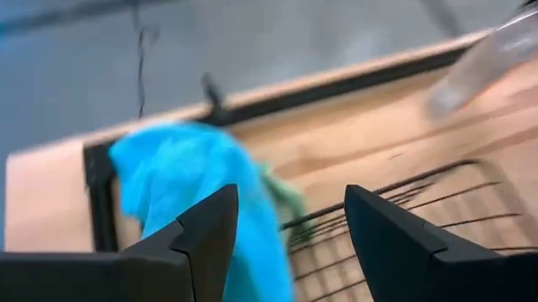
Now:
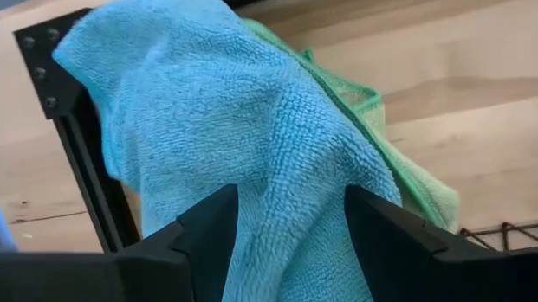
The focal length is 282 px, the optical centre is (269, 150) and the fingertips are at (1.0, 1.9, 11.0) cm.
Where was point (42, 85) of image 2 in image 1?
[91, 170]
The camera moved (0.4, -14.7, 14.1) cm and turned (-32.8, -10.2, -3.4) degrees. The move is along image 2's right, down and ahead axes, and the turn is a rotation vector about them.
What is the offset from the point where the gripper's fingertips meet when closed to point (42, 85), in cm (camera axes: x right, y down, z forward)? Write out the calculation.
Same point in image 1: (91, 170)
Lens distortion: small
Corrected for the turn = (91, 170) rotated by (32.8, 10.2, 3.4) degrees = (141, -9)
Disparity in x = 141 − 42 = 99 px
Pixels from centre = 141 − 269 = -128 px
Depth = (focal length × move right − pixels from centre × move ahead) / disparity = (282 × 0.4 − (-128) × 14.1) / 99 = (112.8 − (-1804.8)) / 99 = 1917.6 / 99 = 19.4 cm
Right of the camera ≈ -15.9 cm
Down from the camera ≈ -4.5 cm
From the fingertips = (right, down, depth) − fingertips = (-15.9, -4.5, 19.4) − (1.0, 1.9, 11.0) = (-16.9, -6.4, 8.4) cm
Between the fingers? no
